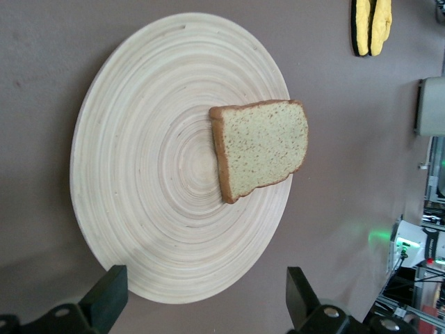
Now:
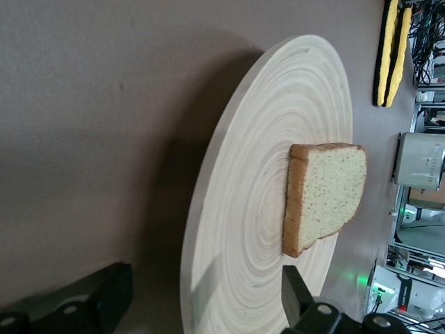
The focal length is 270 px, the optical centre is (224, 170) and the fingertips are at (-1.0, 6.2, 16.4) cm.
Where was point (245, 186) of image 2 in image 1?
[154, 145]
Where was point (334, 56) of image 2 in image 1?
[228, 24]
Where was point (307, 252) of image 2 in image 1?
[250, 200]
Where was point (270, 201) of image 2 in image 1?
[194, 157]
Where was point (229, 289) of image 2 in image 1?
[149, 224]
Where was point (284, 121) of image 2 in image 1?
[190, 89]
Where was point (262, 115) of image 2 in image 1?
[150, 88]
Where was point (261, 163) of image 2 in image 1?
[171, 126]
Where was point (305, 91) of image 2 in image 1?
[208, 60]
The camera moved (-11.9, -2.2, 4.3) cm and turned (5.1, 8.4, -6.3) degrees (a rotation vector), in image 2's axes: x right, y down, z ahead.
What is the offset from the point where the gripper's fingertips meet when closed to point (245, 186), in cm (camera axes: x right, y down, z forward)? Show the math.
Same point in image 1: (154, 145)
Lens distortion: small
Without the rotation = (154, 145) rotated by (-5.1, -8.4, 6.3) degrees = (112, 158)
Parallax in x = 112 - 245 = -133 px
Pixels from centre = 112 - 224 = -112 px
Depth = (focal length * move right - pixels from centre * move ahead) / parallax = (270 * (-11.9) - (-112) * 4.3) / (-133) = (-3213 - (-481.6)) / (-133) = -2731.4 / (-133) = 20.5 cm
Right of the camera = (x - centre x) * depth / focal length = (245 - 224) * 20.5 / 270 = 1.6 cm
Down from the camera = (y - centre y) * depth / focal length = (186 - 170) * 20.5 / 270 = 1.2 cm
From the fingertips = (right, down, depth) - fingertips = (1.6, 1.2, 20.5) - (-1.0, 6.2, 16.4) = (2.6, -5.0, 4.1) cm
Would closing now pinch that exact spot? no
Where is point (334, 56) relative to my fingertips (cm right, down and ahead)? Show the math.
Same point in image 1: (228, 24)
Lens distortion: small
Without the rotation = (228, 24) rotated by (-5.1, -8.4, 6.3) degrees = (203, 52)
Parallax in x = 203 - 334 = -131 px
Pixels from centre = 203 - 224 = -21 px
Depth = (focal length * move right - pixels from centre * move ahead) / parallax = (270 * (-11.9) - (-21) * 4.3) / (-131) = (-3213 - (-90.3)) / (-131) = -3122.7 / (-131) = 23.8 cm
Right of the camera = (x - centre x) * depth / focal length = (334 - 224) * 23.8 / 270 = 9.7 cm
Down from the camera = (y - centre y) * depth / focal length = (56 - 170) * 23.8 / 270 = -10.0 cm
From the fingertips = (right, down, depth) - fingertips = (9.7, -10.0, 23.8) - (-1.0, 6.2, 16.4) = (10.7, -16.2, 7.4) cm
Would closing now pinch that exact spot? no
